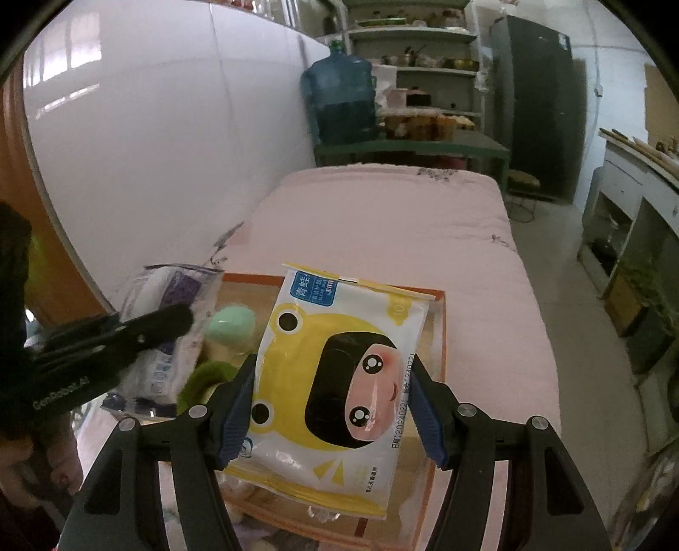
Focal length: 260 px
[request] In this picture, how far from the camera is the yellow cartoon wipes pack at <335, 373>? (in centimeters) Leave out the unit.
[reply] 10.7
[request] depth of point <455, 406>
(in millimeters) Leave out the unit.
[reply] 78
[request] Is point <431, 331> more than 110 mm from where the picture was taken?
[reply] Yes.
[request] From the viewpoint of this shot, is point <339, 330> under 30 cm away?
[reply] Yes.
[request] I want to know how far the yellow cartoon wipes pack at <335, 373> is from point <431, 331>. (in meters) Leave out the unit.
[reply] 0.167
